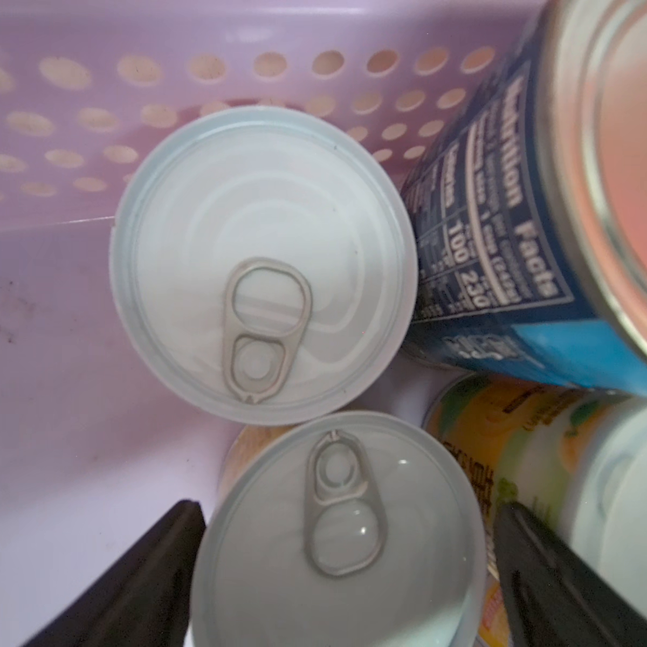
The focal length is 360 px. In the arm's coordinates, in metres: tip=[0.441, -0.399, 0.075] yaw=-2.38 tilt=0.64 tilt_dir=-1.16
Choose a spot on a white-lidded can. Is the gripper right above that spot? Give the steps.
White-lidded can: at (334, 532)
Where the gripper would land: (348, 522)
Error right in the picture ≈ -0.004 m
Error up in the picture ≈ 0.000 m
Picture right, in the arm's axes = (cos(yaw), sin(yaw)) = (cos(-2.38), sin(-2.38)) = (-0.724, -0.690)
Picture up, in the arm's axes = (-sin(yaw), cos(yaw)) = (0.690, -0.724)
Move = error right · picture right + error up · picture up = -0.004 · (-0.724, -0.690) + 0.000 · (0.690, -0.724) = (0.003, 0.003) m
Target = tip + move = (0.441, -0.399) + (0.003, 0.003) = (0.444, -0.396) m
Length of the move = √(0.003² + 0.003²) = 0.004 m
Lined up (within 0.02 m)? 0.004 < 0.02, so yes
